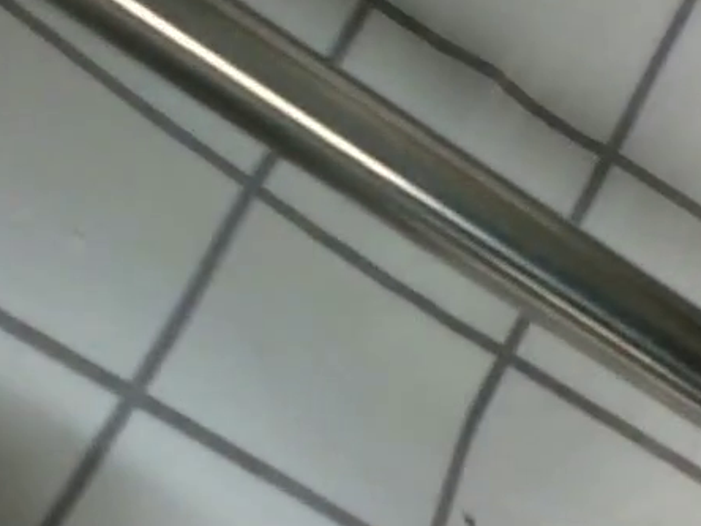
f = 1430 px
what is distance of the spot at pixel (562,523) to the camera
Approx. 20.8 cm.

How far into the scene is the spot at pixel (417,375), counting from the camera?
Approx. 20.8 cm.

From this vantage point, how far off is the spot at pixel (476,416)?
Approx. 20.9 cm.

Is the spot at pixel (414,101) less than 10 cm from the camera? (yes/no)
No.

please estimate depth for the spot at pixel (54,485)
Approx. 18.8 cm.

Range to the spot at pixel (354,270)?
Approx. 20.9 cm.

